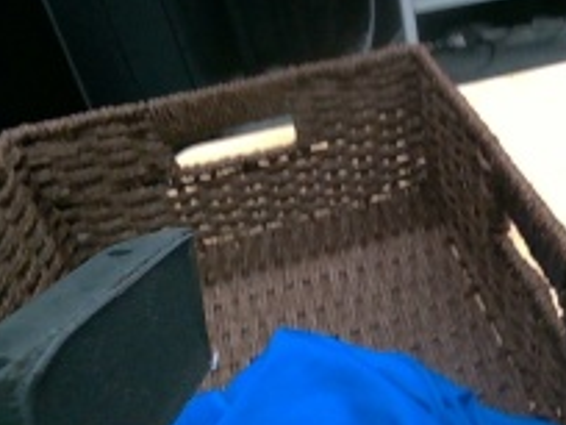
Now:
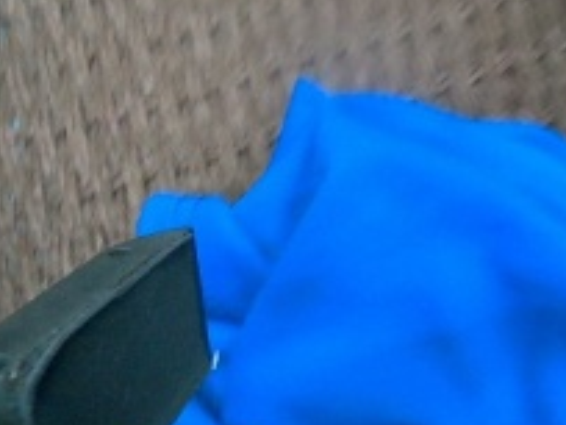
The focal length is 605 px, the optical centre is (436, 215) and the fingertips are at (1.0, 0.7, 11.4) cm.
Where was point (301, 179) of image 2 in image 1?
[261, 369]
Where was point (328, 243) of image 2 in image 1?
[266, 397]
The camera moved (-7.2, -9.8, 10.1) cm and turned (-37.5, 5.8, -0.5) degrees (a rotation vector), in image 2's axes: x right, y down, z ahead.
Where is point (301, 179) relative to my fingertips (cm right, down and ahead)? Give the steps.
Match in image 1: (261, 369)
Lens distortion: small
Corrected for the turn = (261, 369) rotated by (37.5, -5.8, 0.5) degrees = (179, -49)
Parallax in y = -49 - 179 = -228 px
Pixels from centre = -49 - 215 = -264 px
Depth = (focal length * move down - pixels from centre * move ahead) / parallax = (605 * (-9.8) - (-264) * 10.1) / (-228) = (-5929 - (-2666.4)) / (-228) = -3262.6 / (-228) = 14.3 cm
Right of the camera = (x - centre x) * depth / focal length = (301 - 436) * 14.3 / 605 = -3.2 cm
Down from the camera = (y - centre y) * depth / focal length = (179 - 215) * 14.3 / 605 = -0.9 cm
Offset = (right, down, depth) - fingertips = (-3.2, -0.9, 14.3) - (1.0, 0.7, 11.4) = (-4.2, -1.6, 2.9) cm
Would closing now pinch that exact spot? no
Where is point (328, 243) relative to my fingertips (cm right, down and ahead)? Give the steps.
Match in image 1: (266, 397)
Lens distortion: small
Corrected for the turn = (266, 397) rotated by (37.5, -5.8, 0.5) degrees = (191, -17)
Parallax in y = -17 - 243 = -260 px
Pixels from centre = -17 - 215 = -232 px
Depth = (focal length * move down - pixels from centre * move ahead) / parallax = (605 * (-9.8) - (-232) * 10.1) / (-260) = (-5929 - (-2343.2)) / (-260) = -3585.8 / (-260) = 13.8 cm
Right of the camera = (x - centre x) * depth / focal length = (328 - 436) * 13.8 / 605 = -2.5 cm
Down from the camera = (y - centre y) * depth / focal length = (243 - 215) * 13.8 / 605 = 0.6 cm
Offset = (right, down, depth) - fingertips = (-2.5, 0.6, 13.8) - (1.0, 0.7, 11.4) = (-3.5, -0.1, 2.4) cm
Would closing now pinch that exact spot? no
